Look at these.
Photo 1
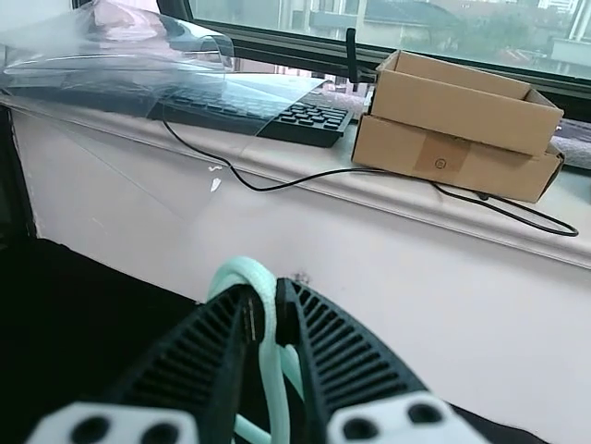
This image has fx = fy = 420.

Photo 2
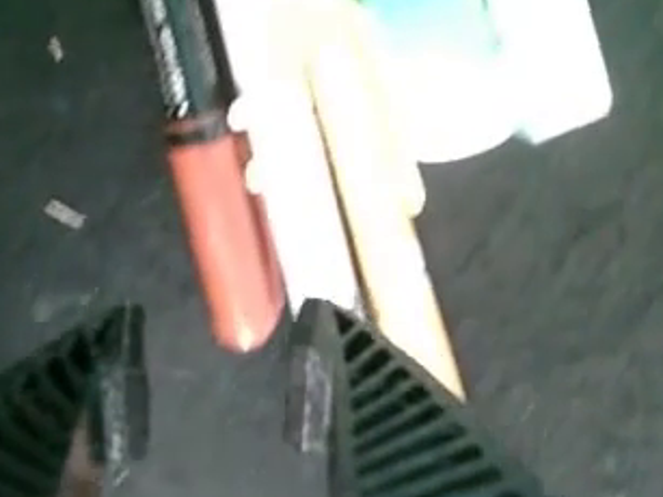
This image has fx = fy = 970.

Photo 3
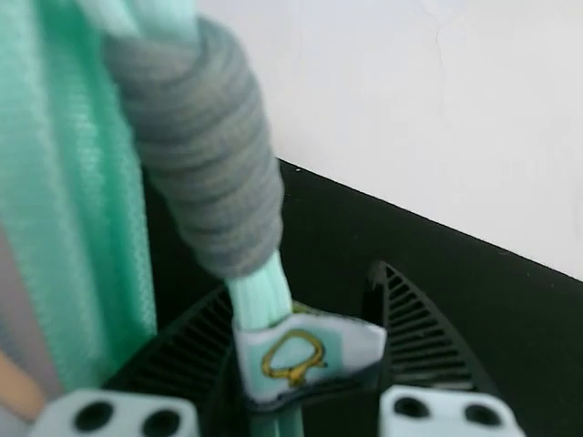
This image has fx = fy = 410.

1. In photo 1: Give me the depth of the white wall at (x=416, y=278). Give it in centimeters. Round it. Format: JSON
{"answer_cm": 47}
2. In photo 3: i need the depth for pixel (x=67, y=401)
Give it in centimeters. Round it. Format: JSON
{"answer_cm": 7}
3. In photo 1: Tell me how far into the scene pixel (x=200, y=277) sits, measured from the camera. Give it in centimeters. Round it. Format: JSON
{"answer_cm": 61}
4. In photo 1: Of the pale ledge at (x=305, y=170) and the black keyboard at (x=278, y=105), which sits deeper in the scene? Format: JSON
{"answer": "black keyboard"}
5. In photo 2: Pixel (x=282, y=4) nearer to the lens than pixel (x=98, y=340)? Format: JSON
{"answer": false}
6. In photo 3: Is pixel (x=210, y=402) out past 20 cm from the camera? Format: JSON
{"answer": false}
